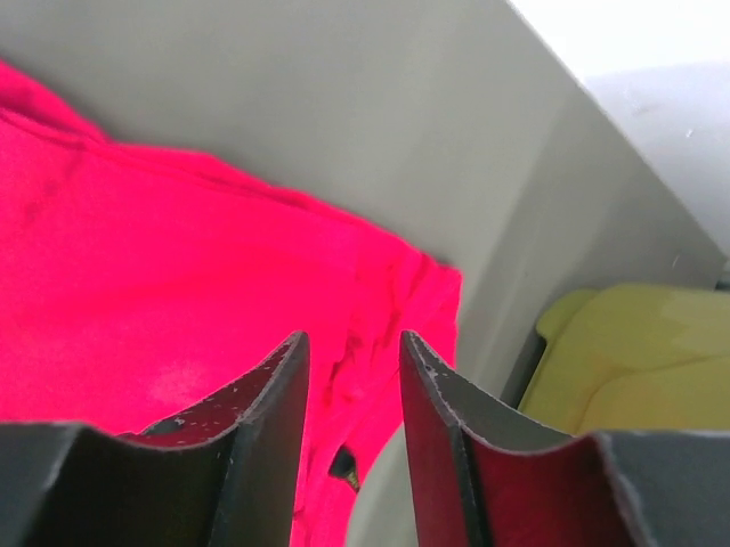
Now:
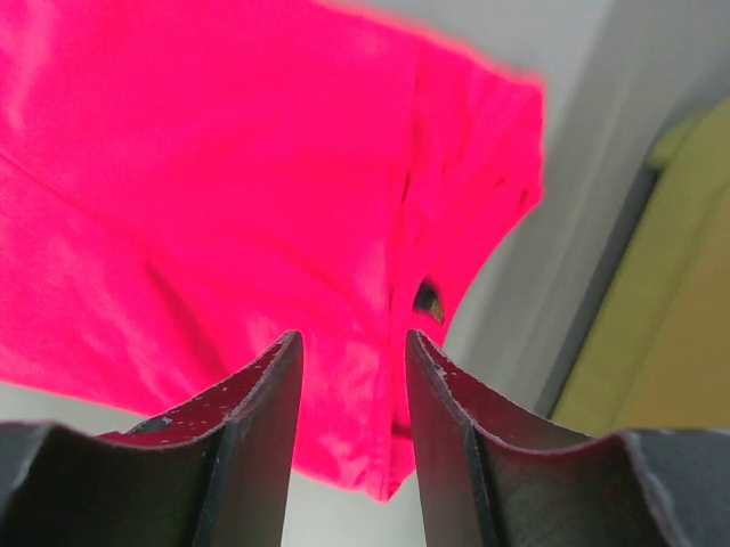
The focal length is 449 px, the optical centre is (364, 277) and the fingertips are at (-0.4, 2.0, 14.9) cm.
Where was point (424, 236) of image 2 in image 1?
[348, 408]
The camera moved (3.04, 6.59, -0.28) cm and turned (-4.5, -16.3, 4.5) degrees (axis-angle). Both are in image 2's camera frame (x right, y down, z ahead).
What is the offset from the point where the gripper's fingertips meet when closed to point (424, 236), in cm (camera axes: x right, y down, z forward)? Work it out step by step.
Match in image 1: (348, 408)
Lens distortion: small
With the camera's turn undone = (348, 408) rotated by (4.5, 16.3, -4.5) degrees = (486, 370)
Disparity in y = 370 - 236 = 134 px
Pixels from centre = 370 - 277 = 93 px
Depth = (focal length × move down - pixels from centre × move ahead) / disparity = (449 × 6.59 - 93 × (-0.28)) / 134 = (2958.91 - (-26.04)) / 134 = 2984.95 / 134 = 22.3 cm
Right of the camera = (x - centre x) × depth / focal length = (424 - 364) × 22.3 / 449 = 3.0 cm
Down from the camera = (y - centre y) × depth / focal length = (236 - 277) × 22.3 / 449 = -2.0 cm
From the fingertips = (right, down, depth) - fingertips = (3.0, -2.0, 22.3) - (-0.4, 2.0, 14.9) = (3.4, -4.0, 7.4) cm
If I closed now, would that point be between the fingertips? no
